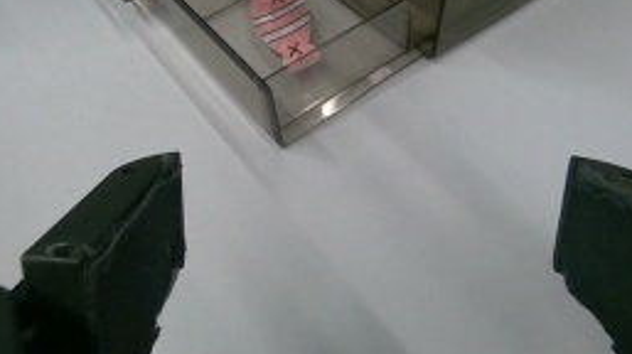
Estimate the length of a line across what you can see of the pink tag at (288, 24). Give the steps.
Real size ≈ 2.2 cm
Edge pixels: (261, 39), (309, 14)
Size in pixels = √((309 − 261)² + (39 − 14)²) = 54 px
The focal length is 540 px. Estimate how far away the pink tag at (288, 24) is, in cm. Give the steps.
Depth = focal length × real size / size in pixels = 540 × 2.2 / 54 = 22.0 cm
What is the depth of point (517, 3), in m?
0.226
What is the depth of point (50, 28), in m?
0.236
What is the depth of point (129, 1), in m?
0.245
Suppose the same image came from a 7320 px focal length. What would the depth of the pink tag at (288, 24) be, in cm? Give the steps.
Depth = focal length × real size / size in pixels = 7320 × 2.2 / 54 = 298.2 cm
